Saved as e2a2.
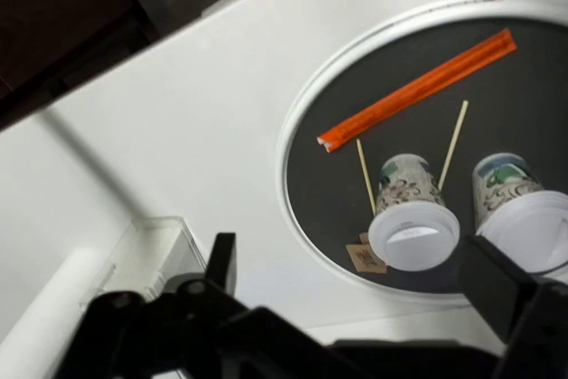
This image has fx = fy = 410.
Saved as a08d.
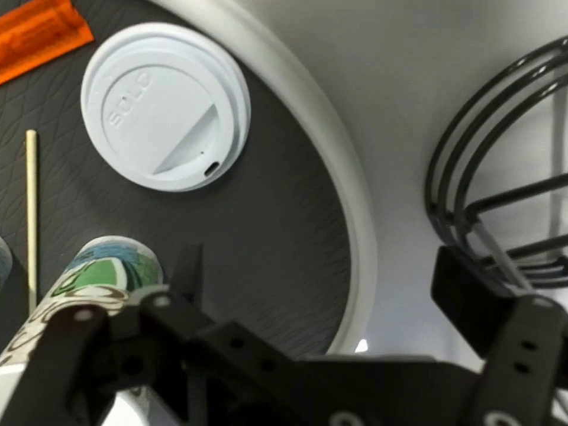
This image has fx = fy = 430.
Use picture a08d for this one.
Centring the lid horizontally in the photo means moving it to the right.
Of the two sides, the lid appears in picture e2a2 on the right.
